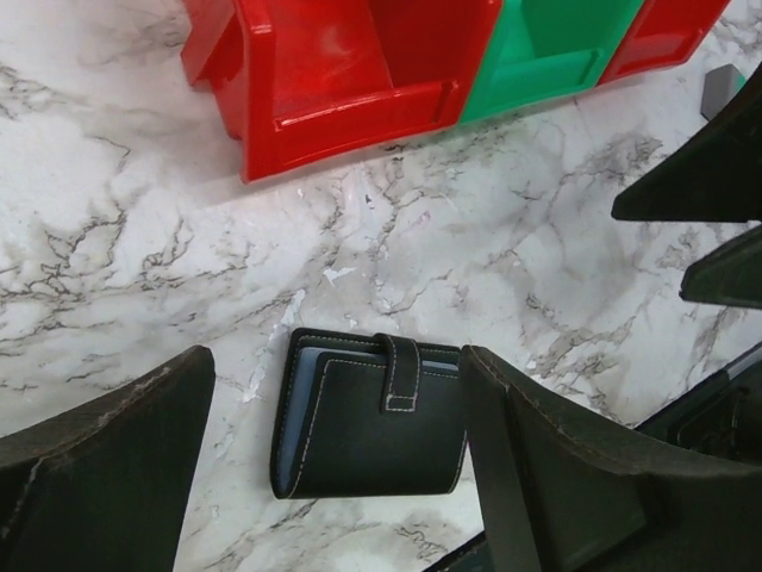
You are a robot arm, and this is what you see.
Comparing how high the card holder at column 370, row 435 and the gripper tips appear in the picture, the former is lower.
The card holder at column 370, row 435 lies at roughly 0.248m from the camera.
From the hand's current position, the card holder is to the right.
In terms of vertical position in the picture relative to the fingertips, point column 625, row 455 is further down.
